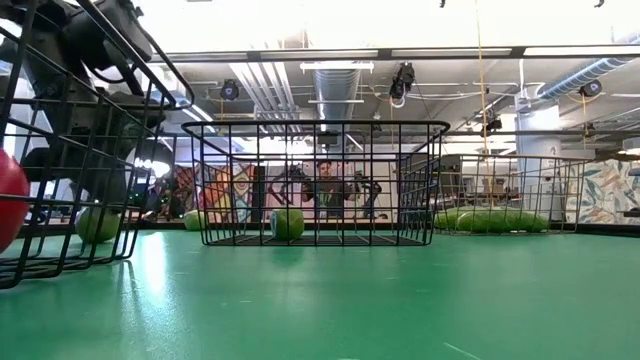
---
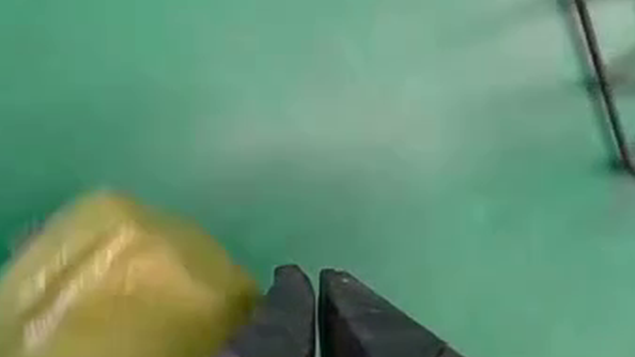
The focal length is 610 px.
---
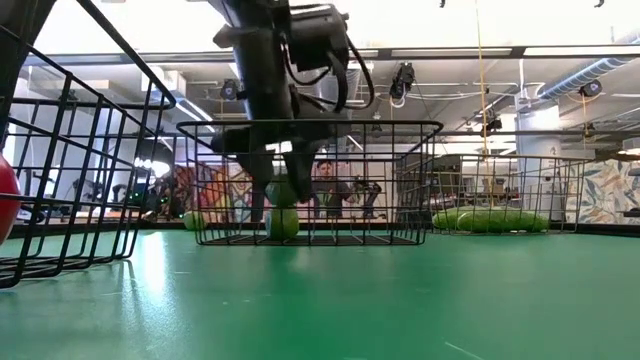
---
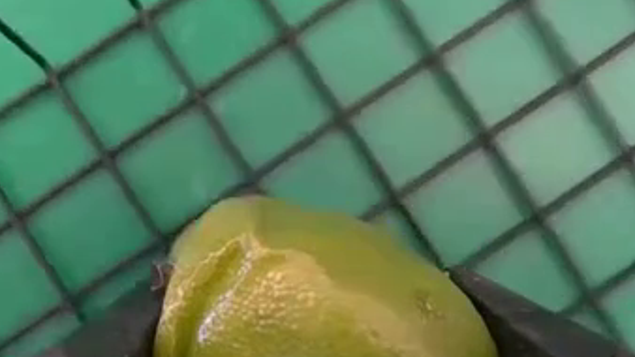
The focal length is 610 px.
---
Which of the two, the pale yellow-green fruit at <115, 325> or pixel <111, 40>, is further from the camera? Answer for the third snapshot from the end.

pixel <111, 40>

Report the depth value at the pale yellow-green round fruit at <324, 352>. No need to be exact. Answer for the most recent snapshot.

8 centimetres

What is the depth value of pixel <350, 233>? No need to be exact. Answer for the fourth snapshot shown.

9 centimetres

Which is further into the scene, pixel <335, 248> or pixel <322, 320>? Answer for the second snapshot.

pixel <335, 248>

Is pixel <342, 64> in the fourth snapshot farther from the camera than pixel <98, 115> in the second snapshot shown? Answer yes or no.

yes

